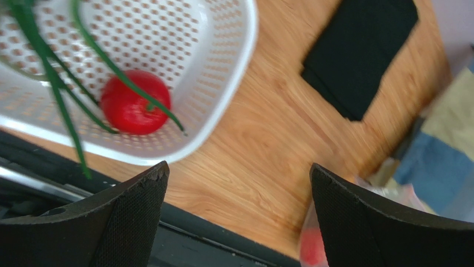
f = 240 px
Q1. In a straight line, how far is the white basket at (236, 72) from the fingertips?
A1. 0.165 m

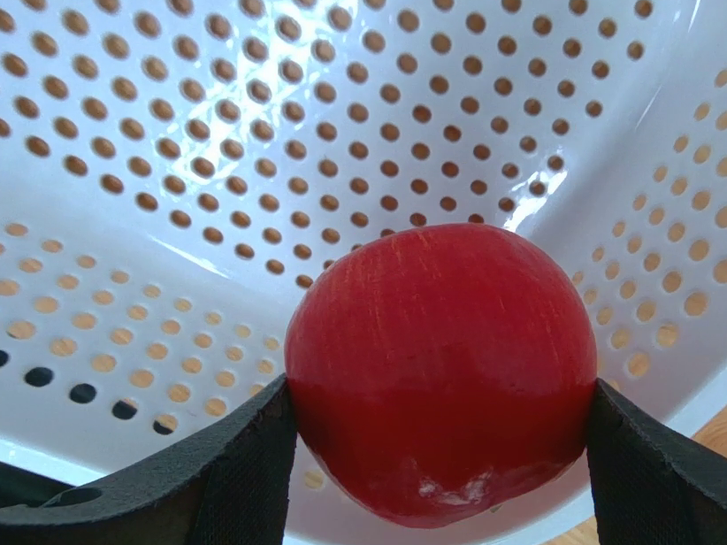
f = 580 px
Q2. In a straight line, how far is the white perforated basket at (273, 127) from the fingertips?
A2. 0.107 m

